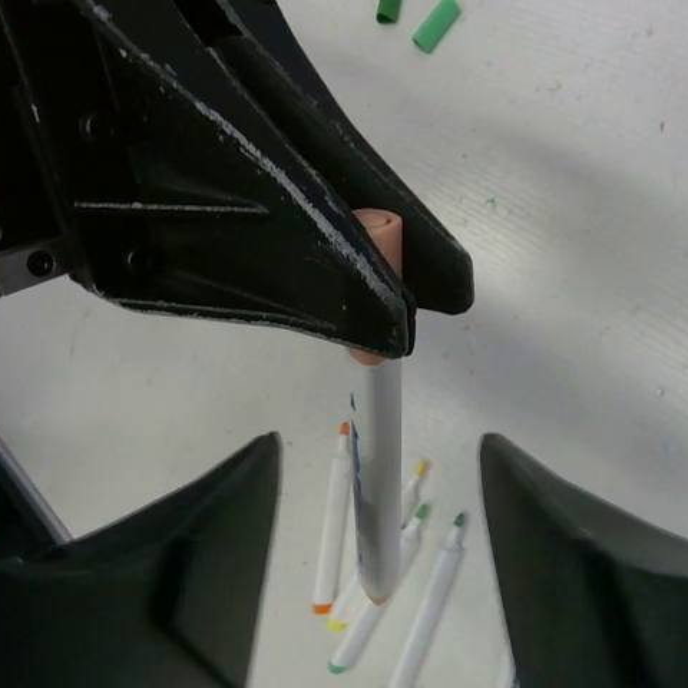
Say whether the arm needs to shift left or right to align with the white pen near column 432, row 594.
right
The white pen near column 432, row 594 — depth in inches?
12
